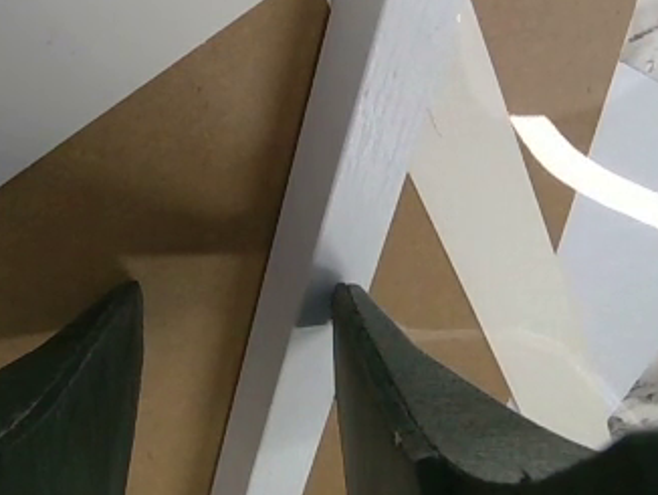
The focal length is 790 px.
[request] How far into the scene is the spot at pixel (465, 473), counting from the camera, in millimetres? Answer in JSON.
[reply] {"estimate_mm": 63}
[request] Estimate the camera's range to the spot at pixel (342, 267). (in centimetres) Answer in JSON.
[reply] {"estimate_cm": 15.2}
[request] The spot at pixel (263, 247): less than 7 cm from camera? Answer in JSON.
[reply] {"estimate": false}
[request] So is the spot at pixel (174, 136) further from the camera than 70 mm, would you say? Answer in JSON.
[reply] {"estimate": true}
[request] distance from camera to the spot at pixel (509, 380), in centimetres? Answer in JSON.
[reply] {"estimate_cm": 22.5}
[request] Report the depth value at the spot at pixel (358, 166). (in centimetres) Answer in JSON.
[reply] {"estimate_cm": 14.0}
